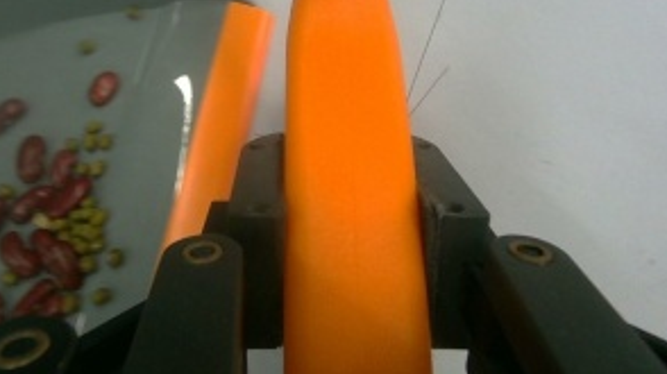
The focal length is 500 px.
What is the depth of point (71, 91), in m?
0.173
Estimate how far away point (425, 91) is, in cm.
16.6
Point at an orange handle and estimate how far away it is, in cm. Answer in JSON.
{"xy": [357, 323], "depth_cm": 7.4}
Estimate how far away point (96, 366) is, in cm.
6.2
